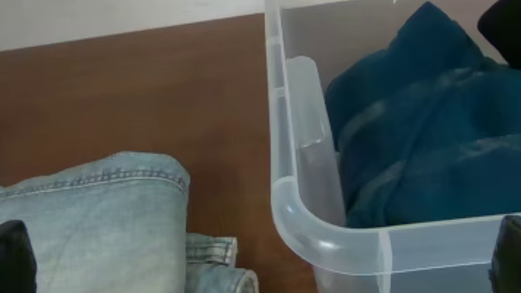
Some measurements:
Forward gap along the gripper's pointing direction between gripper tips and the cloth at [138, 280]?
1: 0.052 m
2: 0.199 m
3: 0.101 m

3

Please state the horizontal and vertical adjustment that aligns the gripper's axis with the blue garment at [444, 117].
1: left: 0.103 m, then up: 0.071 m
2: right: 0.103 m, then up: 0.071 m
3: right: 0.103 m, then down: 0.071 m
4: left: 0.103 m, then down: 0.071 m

3

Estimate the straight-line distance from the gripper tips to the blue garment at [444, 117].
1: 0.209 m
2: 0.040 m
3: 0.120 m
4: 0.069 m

1

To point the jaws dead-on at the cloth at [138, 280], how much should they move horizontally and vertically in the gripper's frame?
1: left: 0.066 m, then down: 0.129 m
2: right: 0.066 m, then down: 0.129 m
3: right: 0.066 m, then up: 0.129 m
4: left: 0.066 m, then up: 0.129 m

1

